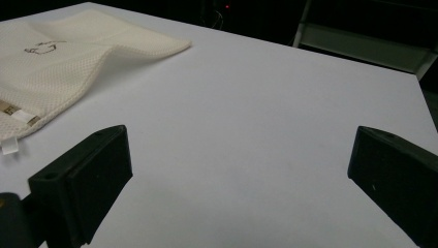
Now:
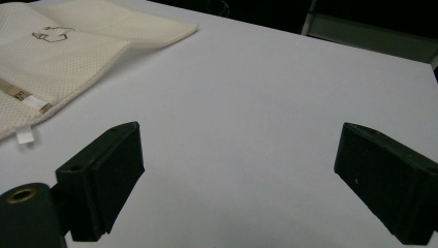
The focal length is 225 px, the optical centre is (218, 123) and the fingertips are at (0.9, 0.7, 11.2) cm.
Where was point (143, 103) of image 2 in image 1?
[136, 115]
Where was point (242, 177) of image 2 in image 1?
[238, 187]
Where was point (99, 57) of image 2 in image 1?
[86, 66]
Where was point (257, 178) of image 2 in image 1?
[254, 188]
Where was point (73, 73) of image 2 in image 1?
[61, 85]
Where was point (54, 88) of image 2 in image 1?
[42, 101]
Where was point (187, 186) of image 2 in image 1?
[181, 198]
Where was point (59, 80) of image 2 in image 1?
[47, 92]
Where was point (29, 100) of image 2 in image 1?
[17, 114]
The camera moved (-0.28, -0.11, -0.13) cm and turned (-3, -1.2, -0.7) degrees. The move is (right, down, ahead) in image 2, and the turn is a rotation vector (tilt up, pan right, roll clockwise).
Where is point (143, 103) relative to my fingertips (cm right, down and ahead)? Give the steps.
Match in image 1: (136, 115)
Lens distortion: small
Corrected for the turn = (136, 115) rotated by (3, 1.2, 0.7) degrees = (141, 102)
Disparity in x = 141 - 143 = -2 px, too small to triangulate
Depth by eye: about 26.1 cm
Right of the camera = (x - centre x) * depth / focal length = (143 - 218) * 26.1 / 225 = -8.7 cm
Down from the camera = (y - centre y) * depth / focal length = (103 - 123) * 26.1 / 225 = -2.3 cm
Offset = (right, down, depth) - fingertips = (-8.7, -2.3, 26.1) - (0.9, 0.7, 11.2) = (-9.6, -3.0, 14.9) cm
Would closing now pinch that exact spot? no
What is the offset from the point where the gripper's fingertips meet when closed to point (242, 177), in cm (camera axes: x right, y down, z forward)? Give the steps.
Match in image 1: (238, 187)
Lens distortion: small
Corrected for the turn = (238, 187) rotated by (3, 1.2, 0.7) degrees = (242, 175)
Disparity in y = 175 - 177 = -2 px, too small to triangulate
Depth by eye: about 19.7 cm
Right of the camera = (x - centre x) * depth / focal length = (242 - 218) * 19.7 / 225 = 2.1 cm
Down from the camera = (y - centre y) * depth / focal length = (177 - 123) * 19.7 / 225 = 4.7 cm
Offset = (right, down, depth) - fingertips = (2.1, 4.7, 19.7) - (0.9, 0.7, 11.2) = (1.2, 4.0, 8.5) cm
Would closing now pinch that exact spot? no
